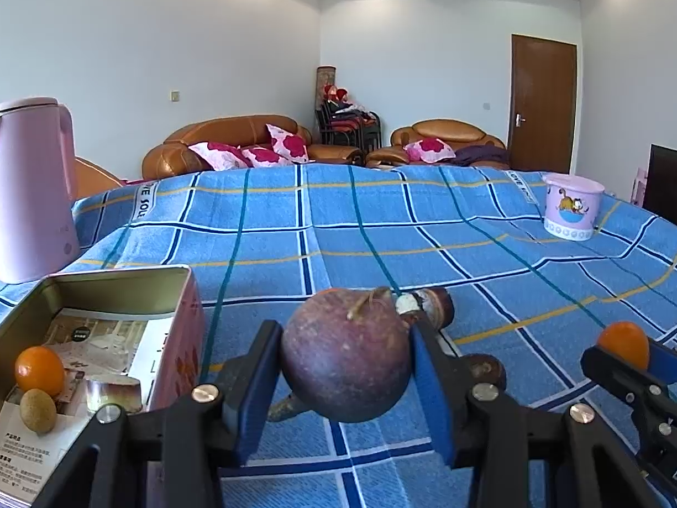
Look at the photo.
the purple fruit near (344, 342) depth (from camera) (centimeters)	9
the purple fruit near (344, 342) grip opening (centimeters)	4
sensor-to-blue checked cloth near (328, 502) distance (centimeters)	12
